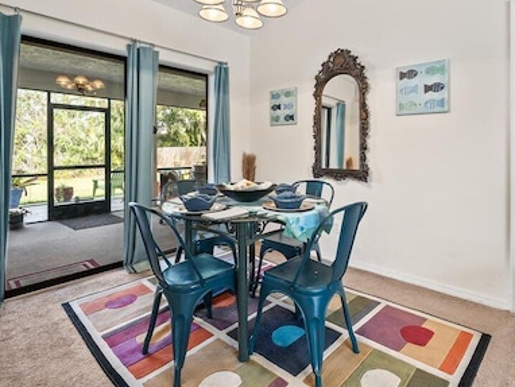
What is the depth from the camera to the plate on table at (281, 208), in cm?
195.5
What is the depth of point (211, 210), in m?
1.952
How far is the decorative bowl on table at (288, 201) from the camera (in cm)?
191.5
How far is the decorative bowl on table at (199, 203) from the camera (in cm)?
186.9
